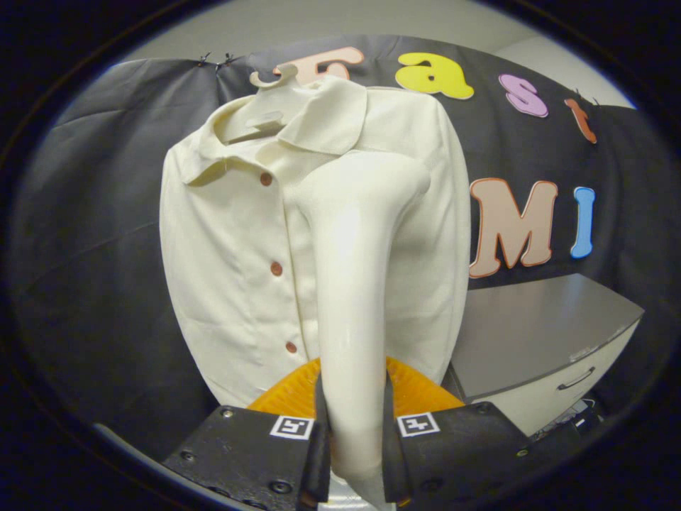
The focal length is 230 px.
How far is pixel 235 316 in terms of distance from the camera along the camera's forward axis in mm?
241

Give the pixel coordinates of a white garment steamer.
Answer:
(352, 284)

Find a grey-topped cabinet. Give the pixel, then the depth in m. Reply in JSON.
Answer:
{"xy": [536, 326], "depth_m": 0.317}

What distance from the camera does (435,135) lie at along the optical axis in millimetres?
183

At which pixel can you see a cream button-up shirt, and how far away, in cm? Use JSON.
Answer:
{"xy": [231, 234], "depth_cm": 22.5}

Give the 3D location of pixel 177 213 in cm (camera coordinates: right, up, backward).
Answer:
(-20.8, 6.4, -23.9)

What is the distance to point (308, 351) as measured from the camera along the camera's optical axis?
0.223m

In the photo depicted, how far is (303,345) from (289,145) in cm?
22.4

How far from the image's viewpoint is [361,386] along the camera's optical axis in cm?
8.9

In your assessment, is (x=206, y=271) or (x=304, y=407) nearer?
(x=304, y=407)

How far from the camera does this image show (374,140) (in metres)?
0.186

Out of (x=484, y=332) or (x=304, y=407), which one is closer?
(x=304, y=407)

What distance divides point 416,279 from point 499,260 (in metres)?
0.508

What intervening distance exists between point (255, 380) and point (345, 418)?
0.230m

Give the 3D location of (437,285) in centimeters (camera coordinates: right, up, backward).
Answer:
(8.8, -3.1, -19.8)

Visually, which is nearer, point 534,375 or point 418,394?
point 418,394

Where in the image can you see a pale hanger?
(267,106)

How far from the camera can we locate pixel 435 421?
0.056 m

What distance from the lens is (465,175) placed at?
20.7 cm

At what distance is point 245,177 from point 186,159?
11.5cm

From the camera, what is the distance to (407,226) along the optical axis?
18.8cm
